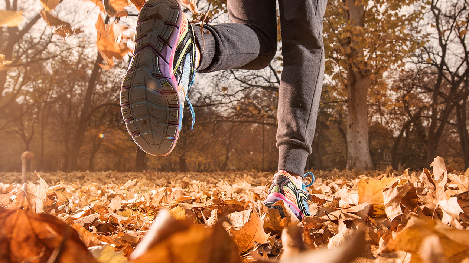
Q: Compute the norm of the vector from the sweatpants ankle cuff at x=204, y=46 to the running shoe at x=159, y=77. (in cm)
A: Taking depth into account, the sweatpants ankle cuff at x=204, y=46 and the running shoe at x=159, y=77 are 13.6 centimetres apart.
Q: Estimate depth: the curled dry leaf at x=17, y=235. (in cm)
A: The z-distance from the camera to the curled dry leaf at x=17, y=235 is 31.7 centimetres.
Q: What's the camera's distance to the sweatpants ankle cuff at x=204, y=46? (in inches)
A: Along the camera's viewing axis, the sweatpants ankle cuff at x=204, y=46 is 28.1 inches out.
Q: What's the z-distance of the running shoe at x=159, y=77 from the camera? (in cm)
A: The camera sees the running shoe at x=159, y=77 at a depth of 61.6 centimetres.
